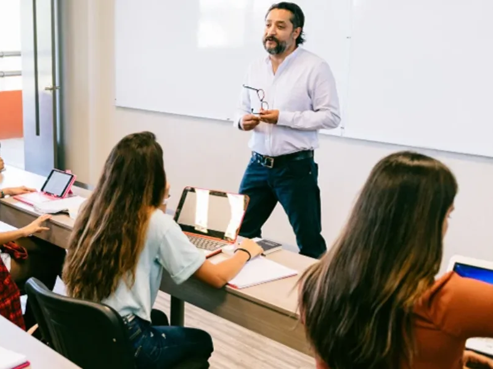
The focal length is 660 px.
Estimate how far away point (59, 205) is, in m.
3.020
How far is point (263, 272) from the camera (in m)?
2.244
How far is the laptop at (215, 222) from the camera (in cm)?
258.0
